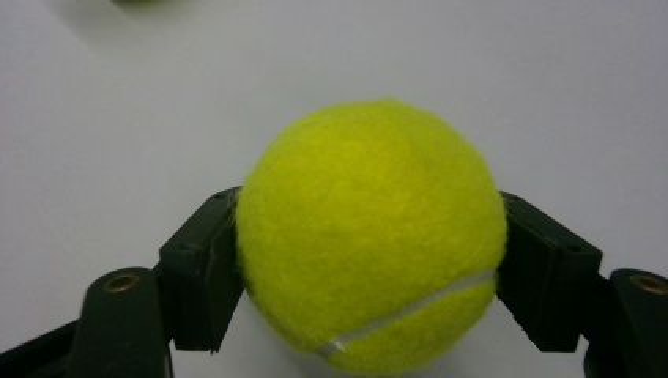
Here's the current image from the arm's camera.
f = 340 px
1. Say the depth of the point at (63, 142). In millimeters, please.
161 mm
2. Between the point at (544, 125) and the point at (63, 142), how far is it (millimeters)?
232 mm
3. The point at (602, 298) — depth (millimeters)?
68 mm
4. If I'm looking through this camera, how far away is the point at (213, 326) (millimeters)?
70 mm
